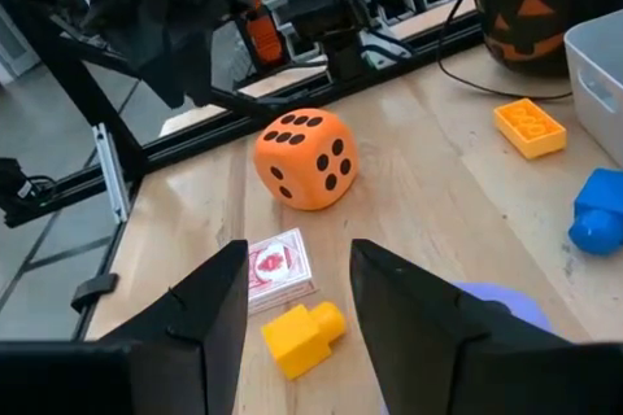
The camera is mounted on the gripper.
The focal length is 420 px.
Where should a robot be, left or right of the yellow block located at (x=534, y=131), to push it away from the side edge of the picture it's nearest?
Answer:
right
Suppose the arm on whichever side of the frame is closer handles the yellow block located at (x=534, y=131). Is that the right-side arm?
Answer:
yes
